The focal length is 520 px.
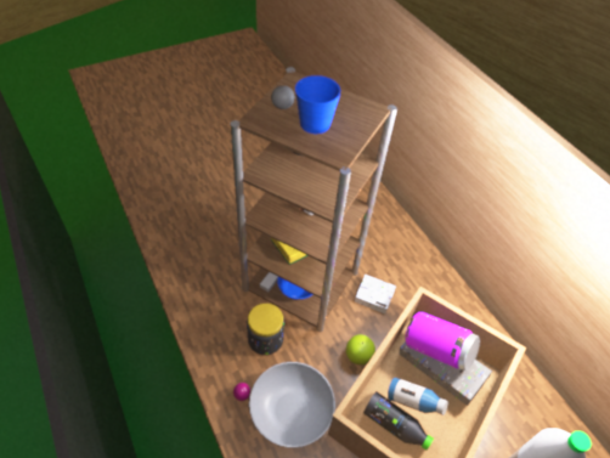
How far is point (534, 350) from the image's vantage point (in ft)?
4.27

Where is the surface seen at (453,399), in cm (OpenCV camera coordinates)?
(33.9, 38.8, 120.7)

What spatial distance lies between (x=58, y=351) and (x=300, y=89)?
2.585ft

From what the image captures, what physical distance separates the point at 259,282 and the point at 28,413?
1.28 metres

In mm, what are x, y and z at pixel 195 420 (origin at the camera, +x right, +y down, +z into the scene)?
(-427, 742, 2025)

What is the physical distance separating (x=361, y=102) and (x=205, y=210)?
69.2 cm

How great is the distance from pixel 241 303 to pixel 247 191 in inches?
15.28

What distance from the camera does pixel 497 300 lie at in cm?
136.3

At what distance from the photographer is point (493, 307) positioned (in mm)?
1387

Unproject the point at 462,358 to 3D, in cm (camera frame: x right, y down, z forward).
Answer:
(32.9, 27.2, 110.7)

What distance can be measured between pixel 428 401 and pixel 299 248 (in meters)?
0.41

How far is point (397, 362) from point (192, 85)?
1.23m

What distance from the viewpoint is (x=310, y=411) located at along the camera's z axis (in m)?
1.17

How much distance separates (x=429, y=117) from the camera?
1.35m

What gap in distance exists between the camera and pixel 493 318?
1.35m

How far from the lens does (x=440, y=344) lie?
113.1cm

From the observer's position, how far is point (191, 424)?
2016 mm

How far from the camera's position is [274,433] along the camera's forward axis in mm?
1124
